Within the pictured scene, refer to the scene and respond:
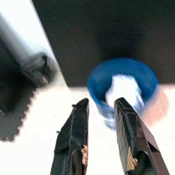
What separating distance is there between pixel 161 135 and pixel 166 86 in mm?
312

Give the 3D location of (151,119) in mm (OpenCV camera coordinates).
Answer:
(329, 163, 759)

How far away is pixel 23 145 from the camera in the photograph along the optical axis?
800 millimetres

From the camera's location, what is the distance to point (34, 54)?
3.230 feet

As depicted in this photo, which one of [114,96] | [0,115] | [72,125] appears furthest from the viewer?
[0,115]

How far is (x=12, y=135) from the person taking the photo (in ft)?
2.754

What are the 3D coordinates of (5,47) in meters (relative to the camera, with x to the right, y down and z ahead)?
(-0.504, -0.247, 0.898)

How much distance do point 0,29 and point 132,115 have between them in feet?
3.365

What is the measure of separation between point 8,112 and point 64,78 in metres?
0.420

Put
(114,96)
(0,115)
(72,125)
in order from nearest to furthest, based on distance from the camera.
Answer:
(72,125), (114,96), (0,115)

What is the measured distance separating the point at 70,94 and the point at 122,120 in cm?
88.1

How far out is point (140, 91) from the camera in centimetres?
72.2

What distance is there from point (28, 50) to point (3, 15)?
0.226 metres

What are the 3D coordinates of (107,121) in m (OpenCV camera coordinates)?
(0.093, 0.157, 0.683)

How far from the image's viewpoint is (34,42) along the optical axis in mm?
904

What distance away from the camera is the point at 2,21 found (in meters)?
0.839

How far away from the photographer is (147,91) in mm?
672

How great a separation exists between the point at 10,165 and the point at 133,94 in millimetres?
705

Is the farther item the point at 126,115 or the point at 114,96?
the point at 114,96

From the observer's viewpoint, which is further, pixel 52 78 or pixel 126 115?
pixel 52 78

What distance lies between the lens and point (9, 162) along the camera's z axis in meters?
0.757

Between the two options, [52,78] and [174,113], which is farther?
[52,78]

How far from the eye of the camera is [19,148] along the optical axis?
791 mm
